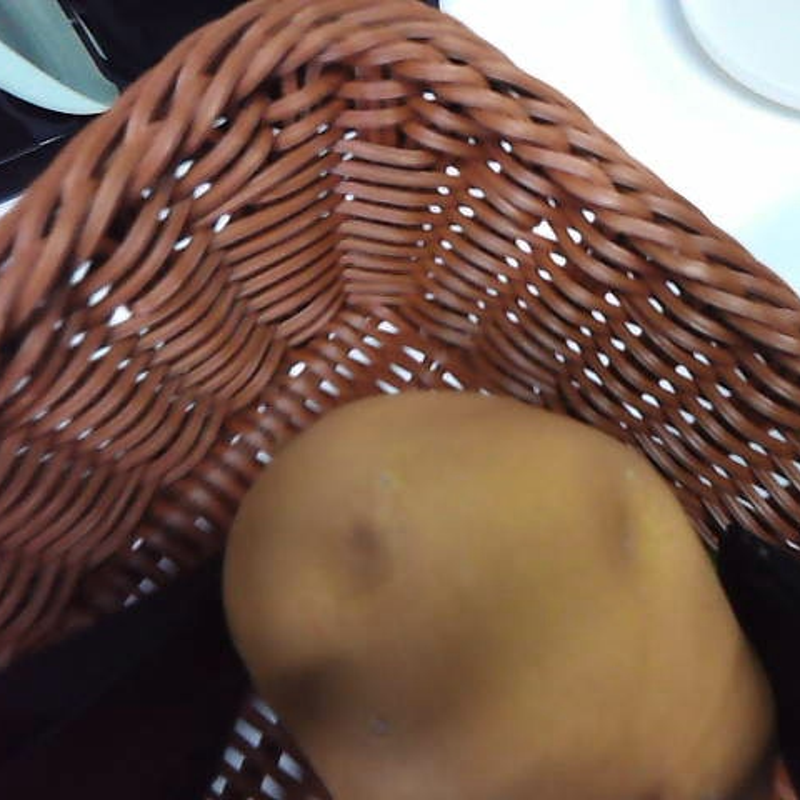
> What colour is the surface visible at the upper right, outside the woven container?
White
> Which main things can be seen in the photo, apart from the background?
A wicker basket, a potato and dark gripper fingers.
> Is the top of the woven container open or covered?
The top of the woven container is open.
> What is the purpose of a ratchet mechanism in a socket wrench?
It lets the handle swing back without turning the fastener, so you can keep tightening or loosening without removing the wrench.
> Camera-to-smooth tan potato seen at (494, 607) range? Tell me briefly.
That's 8.0 cm.
